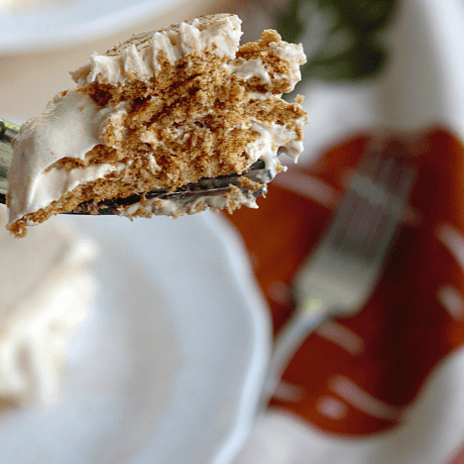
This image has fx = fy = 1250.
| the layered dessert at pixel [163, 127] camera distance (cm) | 24.7 |
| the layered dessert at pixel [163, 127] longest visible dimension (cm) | 6.1 |
